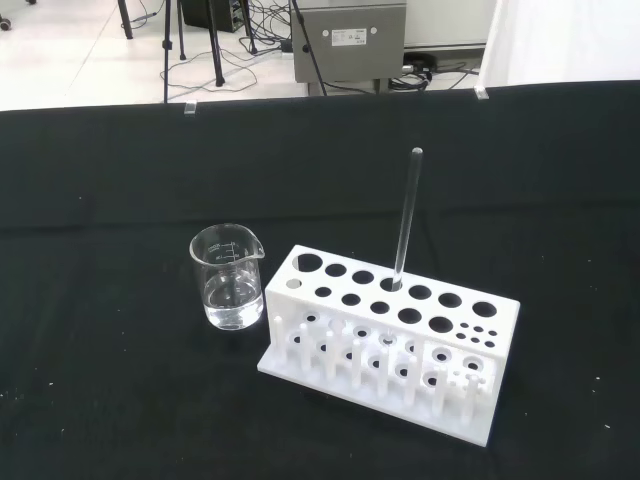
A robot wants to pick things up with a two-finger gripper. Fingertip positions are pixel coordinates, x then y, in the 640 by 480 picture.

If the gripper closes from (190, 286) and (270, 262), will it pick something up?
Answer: Yes

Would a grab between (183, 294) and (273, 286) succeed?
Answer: No

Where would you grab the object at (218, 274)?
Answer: [[184, 272], [271, 257]]

